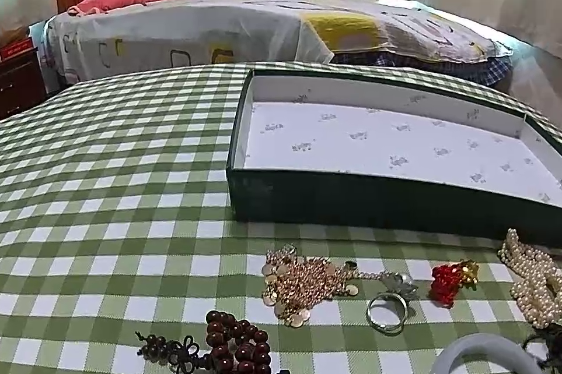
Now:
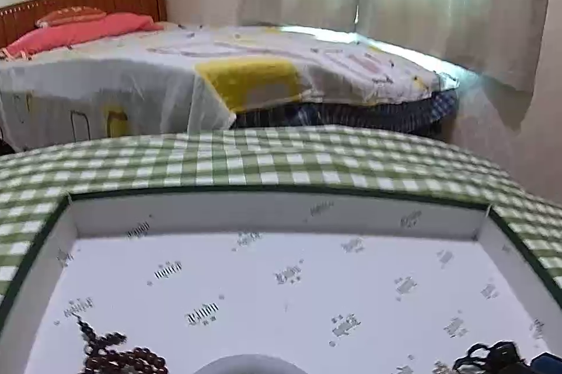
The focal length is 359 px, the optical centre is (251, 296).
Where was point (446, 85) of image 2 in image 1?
[500, 52]
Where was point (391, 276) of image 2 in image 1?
[463, 139]
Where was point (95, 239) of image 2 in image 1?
[268, 102]
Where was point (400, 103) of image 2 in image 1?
[460, 63]
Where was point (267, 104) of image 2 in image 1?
[354, 50]
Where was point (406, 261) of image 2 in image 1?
[472, 136]
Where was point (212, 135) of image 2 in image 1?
[320, 64]
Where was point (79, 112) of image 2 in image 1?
[181, 51]
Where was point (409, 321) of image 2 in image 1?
[477, 159]
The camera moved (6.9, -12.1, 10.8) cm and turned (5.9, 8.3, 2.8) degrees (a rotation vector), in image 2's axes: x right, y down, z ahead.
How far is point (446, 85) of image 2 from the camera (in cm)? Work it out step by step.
Same point in image 1: (500, 52)
Lens distortion: too large to triangulate
Estimated depth ≈ 117.5 cm
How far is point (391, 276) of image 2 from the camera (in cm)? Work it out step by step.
Same point in image 1: (463, 139)
Lens distortion: too large to triangulate
Estimated depth ≈ 22.2 cm
